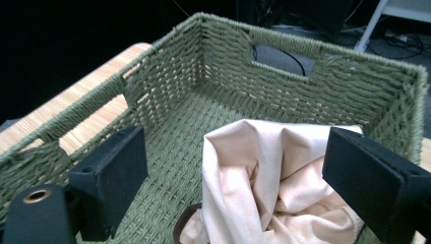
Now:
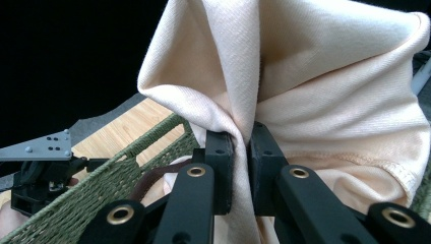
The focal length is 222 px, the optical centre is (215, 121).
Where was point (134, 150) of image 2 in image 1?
[54, 132]
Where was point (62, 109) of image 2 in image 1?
out of view
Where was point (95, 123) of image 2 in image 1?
hidden
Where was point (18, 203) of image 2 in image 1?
out of view
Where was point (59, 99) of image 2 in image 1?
out of view
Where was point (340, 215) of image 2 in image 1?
on the gripper
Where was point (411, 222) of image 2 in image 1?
on the gripper
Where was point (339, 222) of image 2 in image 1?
on the gripper
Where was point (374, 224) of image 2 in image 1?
on the gripper
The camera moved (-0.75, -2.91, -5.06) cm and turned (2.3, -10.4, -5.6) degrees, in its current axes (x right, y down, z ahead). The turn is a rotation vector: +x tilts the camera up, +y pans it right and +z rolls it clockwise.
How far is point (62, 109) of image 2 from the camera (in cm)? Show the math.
Same point in image 1: out of view, so can't triangulate
Depth ≈ 97.0 cm
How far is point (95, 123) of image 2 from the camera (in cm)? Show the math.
Same point in image 1: hidden, so can't triangulate
Depth ≈ 108.3 cm
